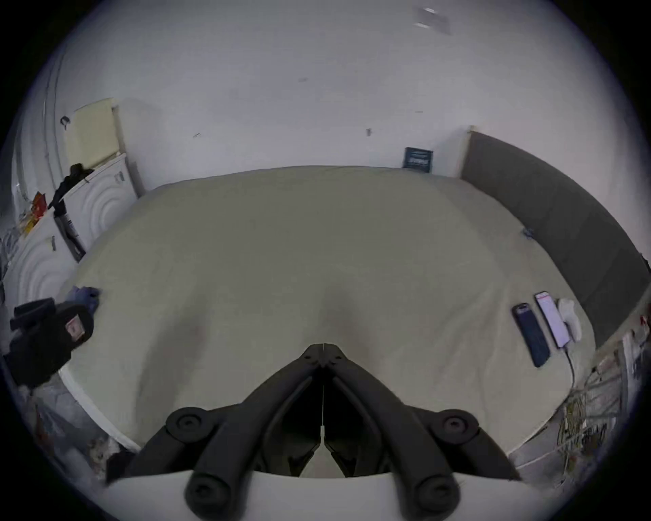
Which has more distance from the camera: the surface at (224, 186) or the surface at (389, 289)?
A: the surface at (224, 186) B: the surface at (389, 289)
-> A: the surface at (224, 186)
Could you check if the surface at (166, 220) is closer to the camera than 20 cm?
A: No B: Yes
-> A: No
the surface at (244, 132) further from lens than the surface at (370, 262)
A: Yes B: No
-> A: Yes
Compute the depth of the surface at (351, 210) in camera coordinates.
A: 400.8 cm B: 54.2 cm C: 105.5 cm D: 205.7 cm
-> B: 54.2 cm
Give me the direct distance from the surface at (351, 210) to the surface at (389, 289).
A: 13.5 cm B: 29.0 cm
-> B: 29.0 cm
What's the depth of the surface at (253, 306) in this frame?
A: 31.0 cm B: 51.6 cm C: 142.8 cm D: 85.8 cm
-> A: 31.0 cm
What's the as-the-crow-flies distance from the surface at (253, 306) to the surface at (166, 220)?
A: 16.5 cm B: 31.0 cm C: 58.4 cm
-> C: 58.4 cm
